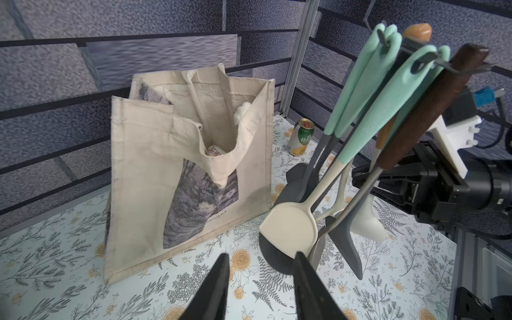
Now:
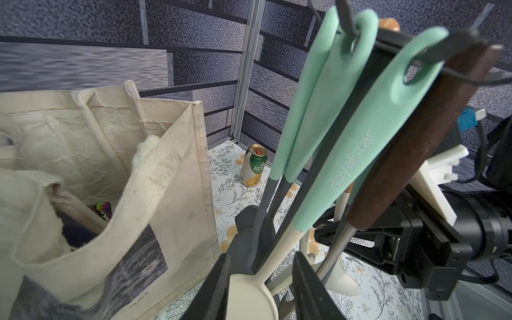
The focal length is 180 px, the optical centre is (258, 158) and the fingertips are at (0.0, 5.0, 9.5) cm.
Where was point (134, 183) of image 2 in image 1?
[240, 129]
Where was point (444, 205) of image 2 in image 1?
[457, 160]
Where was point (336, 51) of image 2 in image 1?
[377, 52]
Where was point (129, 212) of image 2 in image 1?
[240, 143]
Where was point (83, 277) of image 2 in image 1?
[224, 169]
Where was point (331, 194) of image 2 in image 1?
[365, 137]
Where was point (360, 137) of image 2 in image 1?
[385, 102]
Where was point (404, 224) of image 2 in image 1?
[423, 173]
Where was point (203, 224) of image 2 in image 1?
[262, 174]
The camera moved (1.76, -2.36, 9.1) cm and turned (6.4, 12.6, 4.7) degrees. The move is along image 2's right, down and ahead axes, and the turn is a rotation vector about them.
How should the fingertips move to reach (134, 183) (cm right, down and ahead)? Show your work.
Same point in image 1: (240, 129)
Lens distortion: small
Corrected for the turn = (240, 129) rotated by (-6.4, -12.6, -4.7) degrees = (197, 152)
Disparity in x = 197 - 134 = 63 px
Pixels from centre = 197 - 258 = -61 px
Depth = (focal length × move right - pixels from centre × move ahead) / disparity = (180 × 1.76 - (-61) × 9.1) / 63 = (316.8 - (-555.1)) / 63 = 871.9 / 63 = 13.8 cm
Right of the camera = (x - centre x) × depth / focal length = (134 - 258) × 13.8 / 180 = -9.5 cm
Down from the camera = (y - centre y) × depth / focal length = (183 - 158) × 13.8 / 180 = 1.9 cm
Offset = (right, down, depth) - fingertips = (-9.5, 1.9, 13.8) - (0.0, 5.0, 9.5) = (-9.5, -3.1, 4.3) cm
Between the fingers? no
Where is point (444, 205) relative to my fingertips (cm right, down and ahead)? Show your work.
Same point in image 1: (457, 160)
Lens distortion: small
Corrected for the turn = (457, 160) rotated by (-6.4, -12.6, -4.7) degrees = (386, 166)
Disparity in x = 386 - 444 = -58 px
Pixels from centre = 386 - 258 = 128 px
Depth = (focal length × move right - pixels from centre × move ahead) / disparity = (180 × 1.76 - 128 × 9.1) / (-58) = (316.8 - 1164.8) / (-58) = -848 / (-58) = 14.6 cm
Right of the camera ≈ 15.1 cm
Down from the camera ≈ 3.5 cm
Offset = (right, down, depth) - fingertips = (15.1, 3.5, 14.6) - (0.0, 5.0, 9.5) = (15.1, -1.5, 5.1) cm
Between the fingers? no
